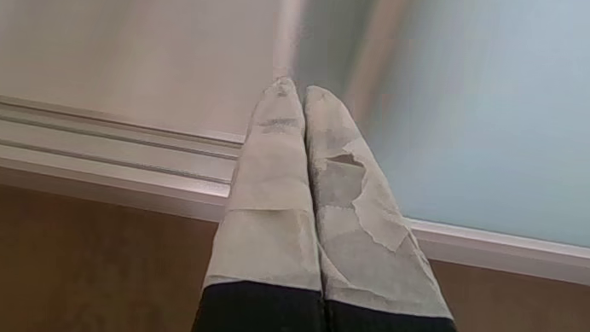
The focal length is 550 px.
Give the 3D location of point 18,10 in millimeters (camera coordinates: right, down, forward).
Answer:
(-461, -257, 860)

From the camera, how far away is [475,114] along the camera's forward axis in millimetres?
565

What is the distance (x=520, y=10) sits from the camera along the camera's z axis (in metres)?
0.44

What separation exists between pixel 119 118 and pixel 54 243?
201 mm

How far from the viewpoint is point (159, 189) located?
2.479 feet

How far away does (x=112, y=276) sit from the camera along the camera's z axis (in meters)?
0.75

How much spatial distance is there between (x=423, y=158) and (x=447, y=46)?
0.609 ft

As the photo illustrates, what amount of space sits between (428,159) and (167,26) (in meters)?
0.49

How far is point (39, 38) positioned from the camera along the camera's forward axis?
839mm

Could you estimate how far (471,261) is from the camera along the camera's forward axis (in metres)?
0.85

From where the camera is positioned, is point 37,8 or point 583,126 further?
point 37,8

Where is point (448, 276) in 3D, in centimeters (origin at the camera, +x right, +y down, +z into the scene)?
(22.5, 16.3, 84.8)

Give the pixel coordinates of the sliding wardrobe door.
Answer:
(553, 33)

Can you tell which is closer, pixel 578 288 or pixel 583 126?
pixel 583 126

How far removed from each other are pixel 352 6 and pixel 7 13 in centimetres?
65.7

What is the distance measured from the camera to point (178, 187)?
0.75m

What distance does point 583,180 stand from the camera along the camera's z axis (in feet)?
2.14

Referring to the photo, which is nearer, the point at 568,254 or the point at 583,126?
the point at 583,126
